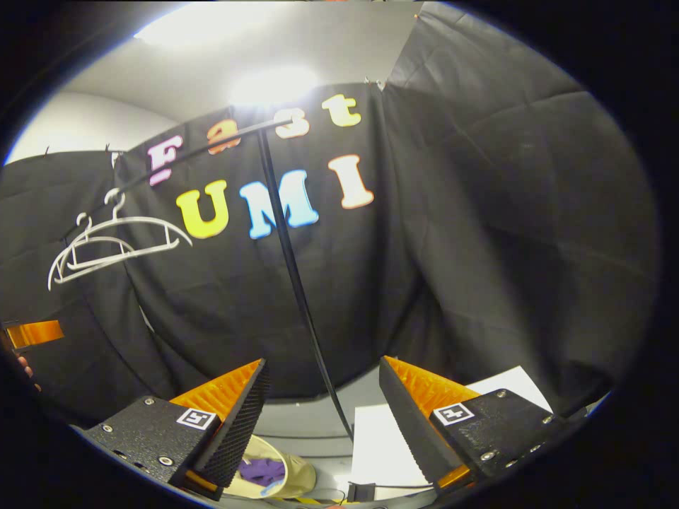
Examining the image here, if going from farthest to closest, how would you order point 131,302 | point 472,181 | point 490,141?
point 131,302
point 472,181
point 490,141

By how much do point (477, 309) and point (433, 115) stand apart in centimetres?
86.8

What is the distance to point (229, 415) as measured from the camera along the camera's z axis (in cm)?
7.1

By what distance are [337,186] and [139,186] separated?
4.506ft

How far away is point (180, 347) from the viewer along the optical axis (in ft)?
3.469

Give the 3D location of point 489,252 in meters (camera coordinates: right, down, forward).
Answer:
(0.500, -0.012, 0.633)

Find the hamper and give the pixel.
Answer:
(292,475)

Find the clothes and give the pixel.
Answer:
(262, 470)

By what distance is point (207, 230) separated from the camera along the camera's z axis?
3.751 ft

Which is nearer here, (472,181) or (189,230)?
(472,181)

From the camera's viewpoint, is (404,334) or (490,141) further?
(404,334)

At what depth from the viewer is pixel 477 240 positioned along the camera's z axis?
0.681 metres

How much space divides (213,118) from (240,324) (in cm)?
153.7

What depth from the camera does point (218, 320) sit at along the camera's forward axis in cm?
108.0

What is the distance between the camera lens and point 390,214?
47.25 inches

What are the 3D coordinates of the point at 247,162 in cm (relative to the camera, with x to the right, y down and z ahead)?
(-52.1, -61.6, 114.3)

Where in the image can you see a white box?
(373, 438)

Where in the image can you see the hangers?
[112,244]

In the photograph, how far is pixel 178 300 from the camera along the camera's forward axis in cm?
105.6

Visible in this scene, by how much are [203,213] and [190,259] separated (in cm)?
31.4

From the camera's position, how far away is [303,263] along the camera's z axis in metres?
1.179
